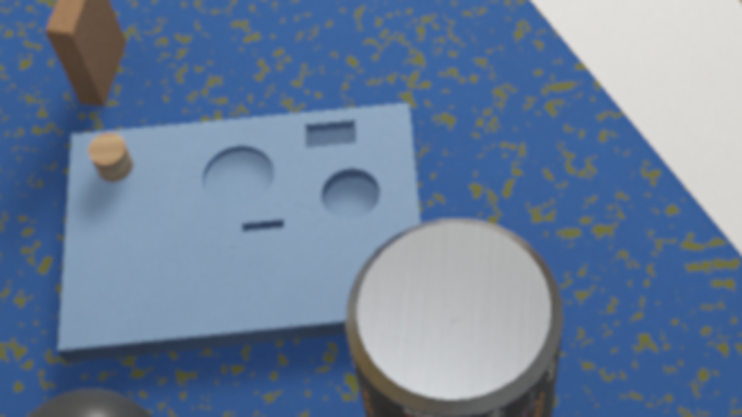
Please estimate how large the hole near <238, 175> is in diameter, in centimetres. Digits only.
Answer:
3
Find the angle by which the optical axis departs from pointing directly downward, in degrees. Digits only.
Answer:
30
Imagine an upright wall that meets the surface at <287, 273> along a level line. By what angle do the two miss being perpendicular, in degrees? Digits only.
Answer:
0
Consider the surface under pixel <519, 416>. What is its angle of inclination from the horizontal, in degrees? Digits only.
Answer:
90
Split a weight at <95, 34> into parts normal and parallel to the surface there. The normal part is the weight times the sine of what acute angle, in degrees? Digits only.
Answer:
0
